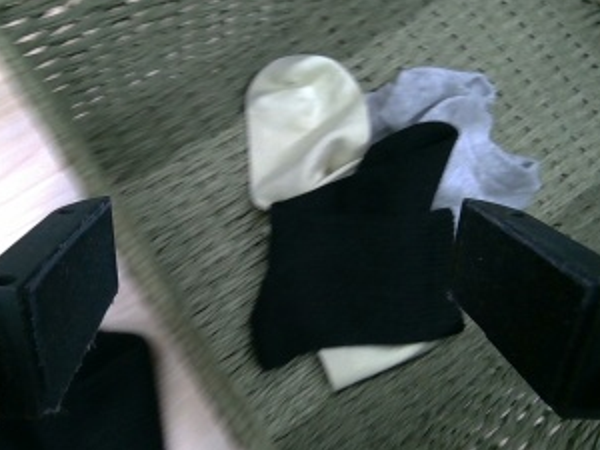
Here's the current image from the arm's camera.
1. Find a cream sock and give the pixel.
<301, 123>
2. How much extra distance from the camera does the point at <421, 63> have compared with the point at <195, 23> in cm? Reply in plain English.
8.2cm, approximately.
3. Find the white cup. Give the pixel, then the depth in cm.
The camera can't see the white cup from here.
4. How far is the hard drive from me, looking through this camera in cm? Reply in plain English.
I don't see any hard drive in this image.
